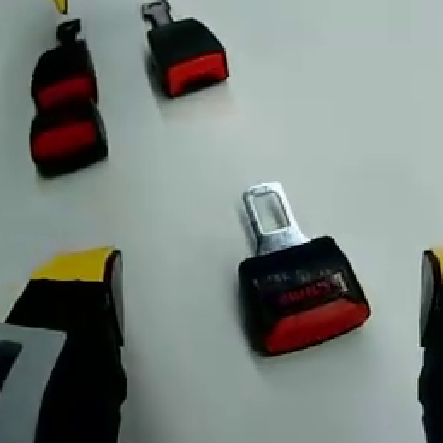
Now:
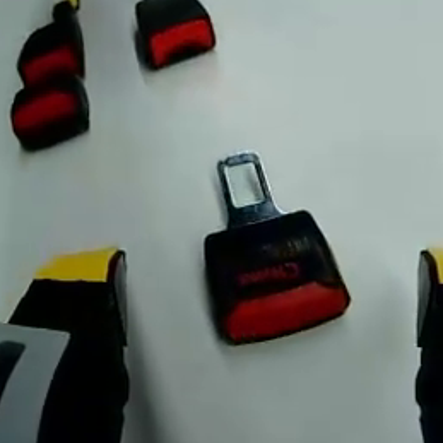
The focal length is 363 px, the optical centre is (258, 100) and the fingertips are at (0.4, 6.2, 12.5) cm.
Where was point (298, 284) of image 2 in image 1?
[328, 301]
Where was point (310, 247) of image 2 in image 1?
[335, 268]
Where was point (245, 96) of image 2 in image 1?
[260, 126]
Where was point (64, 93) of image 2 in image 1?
[83, 122]
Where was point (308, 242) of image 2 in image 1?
[333, 263]
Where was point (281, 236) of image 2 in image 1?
[308, 260]
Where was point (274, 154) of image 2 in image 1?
[293, 182]
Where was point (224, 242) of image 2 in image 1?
[257, 267]
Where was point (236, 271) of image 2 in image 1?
[272, 290]
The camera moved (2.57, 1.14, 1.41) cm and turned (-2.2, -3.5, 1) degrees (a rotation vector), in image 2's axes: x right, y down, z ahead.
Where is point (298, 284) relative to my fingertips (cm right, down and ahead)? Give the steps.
In image 1: (328, 301)
Lens distortion: too large to triangulate
Depth by eye: about 13.0 cm
Right of the camera: about 1.6 cm
Down from the camera: about 7.3 cm
Offset = (right, down, depth) - fingertips = (1.6, 7.3, 13.0) - (0.4, 6.2, 12.5) = (1.2, 1.1, 0.5) cm
If I closed now, would that point be between the fingertips? maybe
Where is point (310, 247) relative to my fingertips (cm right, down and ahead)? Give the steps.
In image 1: (335, 268)
Lens distortion: too large to triangulate
Depth by eye: about 13.6 cm
Right of the camera: about 2.1 cm
Down from the camera: about 5.9 cm
Offset = (right, down, depth) - fingertips = (2.1, 5.9, 13.6) - (0.4, 6.2, 12.5) = (1.7, -0.3, 1.1) cm
If I closed now, would that point be between the fingertips? maybe
